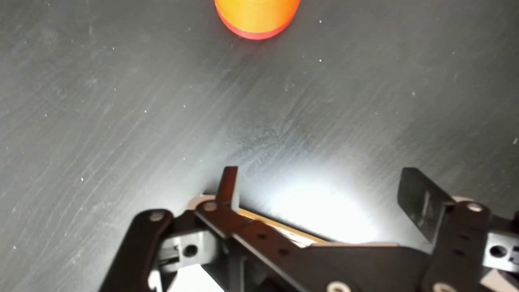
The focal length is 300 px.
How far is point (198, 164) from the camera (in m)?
0.28
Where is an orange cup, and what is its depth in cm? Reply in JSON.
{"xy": [256, 18], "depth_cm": 23.7}
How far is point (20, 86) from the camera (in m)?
0.27
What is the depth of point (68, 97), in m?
0.27
